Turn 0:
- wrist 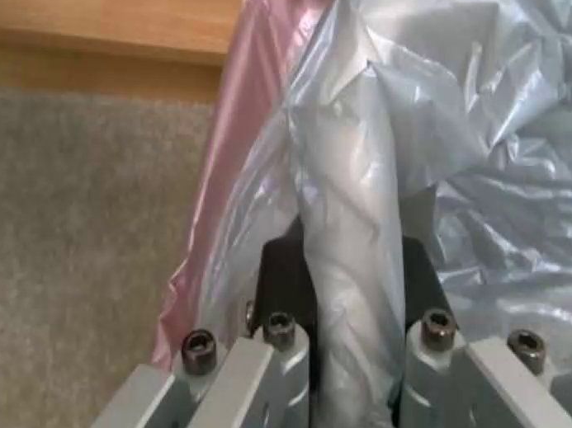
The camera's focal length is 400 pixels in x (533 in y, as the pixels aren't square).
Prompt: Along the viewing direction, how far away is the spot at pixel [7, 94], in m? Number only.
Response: 0.364

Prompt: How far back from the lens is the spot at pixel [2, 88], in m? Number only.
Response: 0.364

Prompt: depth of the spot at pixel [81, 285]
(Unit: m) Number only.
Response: 0.329

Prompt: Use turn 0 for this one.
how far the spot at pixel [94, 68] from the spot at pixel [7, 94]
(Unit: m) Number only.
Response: 0.081

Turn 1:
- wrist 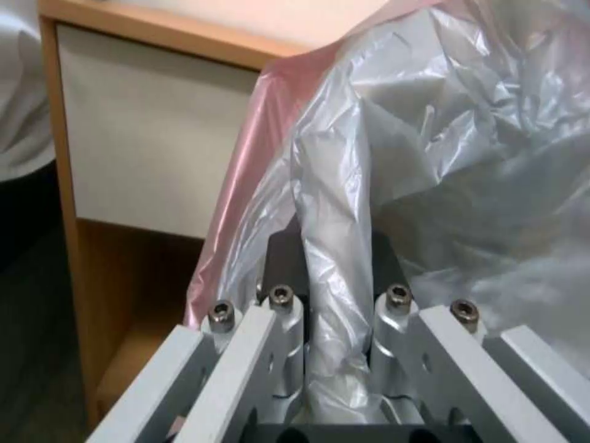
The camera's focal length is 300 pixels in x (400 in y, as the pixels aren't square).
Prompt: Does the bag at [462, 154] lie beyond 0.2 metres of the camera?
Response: no

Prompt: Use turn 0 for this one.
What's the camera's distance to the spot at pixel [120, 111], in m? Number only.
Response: 0.380

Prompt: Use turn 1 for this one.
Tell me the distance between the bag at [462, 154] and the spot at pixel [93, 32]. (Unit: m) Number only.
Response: 0.305

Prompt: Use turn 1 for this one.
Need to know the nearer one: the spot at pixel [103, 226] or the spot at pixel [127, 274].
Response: spot at pixel [103, 226]

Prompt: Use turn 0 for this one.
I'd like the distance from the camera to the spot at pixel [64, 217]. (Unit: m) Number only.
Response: 0.343

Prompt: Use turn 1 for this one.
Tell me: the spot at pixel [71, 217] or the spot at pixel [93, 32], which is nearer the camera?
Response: spot at pixel [93, 32]

